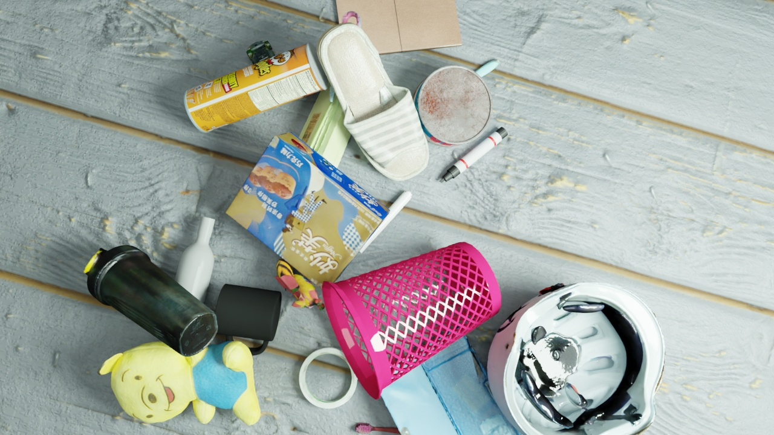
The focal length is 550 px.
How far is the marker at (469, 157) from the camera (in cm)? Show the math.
Edge pixels: (441, 181), (506, 129)
Actual size across the view ~ 14.2 cm
Apparent size = sqrt((506 - 441)**2 + (181 - 129)**2) = 83 px
Distance from the camera = focal length * actual size / apparent size = 550 * 14.2 / 83 = 94.1 cm
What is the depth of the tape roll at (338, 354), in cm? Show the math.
Edge pixels: (328, 347), (328, 409)
Actual size across the view ~ 10.0 cm
Apparent size = 409 - 347 = 62 px
Distance from the camera = focal length * actual size / apparent size = 550 * 10.0 / 62 = 88.7 cm
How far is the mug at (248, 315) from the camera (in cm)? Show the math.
Edge pixels: (252, 287), (252, 355)
Actual size across the view ~ 10.6 cm
Apparent size = 355 - 287 = 68 px
Distance from the camera = focal length * actual size / apparent size = 550 * 10.6 / 68 = 85.7 cm
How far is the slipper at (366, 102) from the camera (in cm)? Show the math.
Edge pixels: (344, 23), (405, 180)
Actual size across the view ~ 26.5 cm
Apparent size = sqrt((405 - 344)**2 + (180 - 23)**2) = 168 px
Distance from the camera = focal length * actual size / apparent size = 550 * 26.5 / 168 = 86.8 cm
